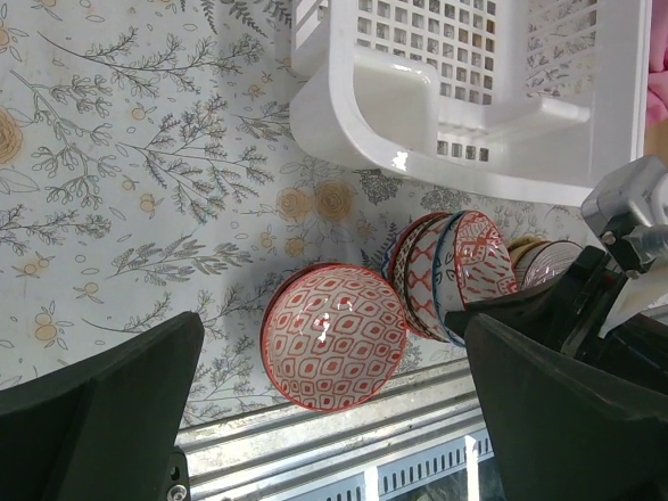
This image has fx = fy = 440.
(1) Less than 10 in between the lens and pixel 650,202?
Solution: yep
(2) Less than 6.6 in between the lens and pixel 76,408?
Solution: yep
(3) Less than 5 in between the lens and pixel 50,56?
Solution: nope
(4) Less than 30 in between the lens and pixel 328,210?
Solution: yep
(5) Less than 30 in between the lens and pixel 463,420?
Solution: yep
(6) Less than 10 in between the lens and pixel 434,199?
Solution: nope
